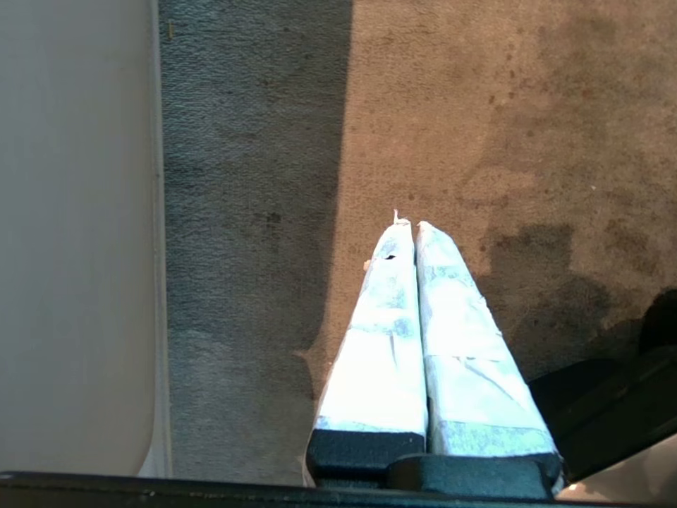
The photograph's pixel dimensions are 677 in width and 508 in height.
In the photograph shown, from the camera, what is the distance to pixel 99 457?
11.98 inches

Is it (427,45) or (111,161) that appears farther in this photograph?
(427,45)

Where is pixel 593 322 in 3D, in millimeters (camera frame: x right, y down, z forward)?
(300, 81, 518)

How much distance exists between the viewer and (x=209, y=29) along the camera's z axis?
477mm

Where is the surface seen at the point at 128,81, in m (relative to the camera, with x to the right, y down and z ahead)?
(-0.131, -0.108, 0.297)

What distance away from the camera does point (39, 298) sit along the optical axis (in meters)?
0.23

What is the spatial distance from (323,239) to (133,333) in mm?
236

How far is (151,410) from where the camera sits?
0.40 metres

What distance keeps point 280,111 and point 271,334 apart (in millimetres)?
259

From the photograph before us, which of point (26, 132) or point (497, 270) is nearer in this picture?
point (26, 132)

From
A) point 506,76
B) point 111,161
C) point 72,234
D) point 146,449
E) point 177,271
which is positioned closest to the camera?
point 72,234

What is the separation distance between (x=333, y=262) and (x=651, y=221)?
354 millimetres

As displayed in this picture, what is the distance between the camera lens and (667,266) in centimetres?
49.0

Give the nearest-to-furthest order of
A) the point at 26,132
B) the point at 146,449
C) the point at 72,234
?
the point at 26,132 < the point at 72,234 < the point at 146,449

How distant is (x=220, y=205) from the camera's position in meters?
0.53

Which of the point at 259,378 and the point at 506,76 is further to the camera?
the point at 259,378

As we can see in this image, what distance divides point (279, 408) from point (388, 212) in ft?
0.95

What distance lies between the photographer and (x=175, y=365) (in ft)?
1.93

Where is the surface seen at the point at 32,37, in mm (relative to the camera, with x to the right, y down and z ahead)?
(-130, -92, 205)

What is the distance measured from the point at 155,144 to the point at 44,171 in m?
0.14

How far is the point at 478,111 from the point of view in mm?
469

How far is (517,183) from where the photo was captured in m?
0.48

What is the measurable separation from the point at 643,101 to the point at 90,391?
544mm
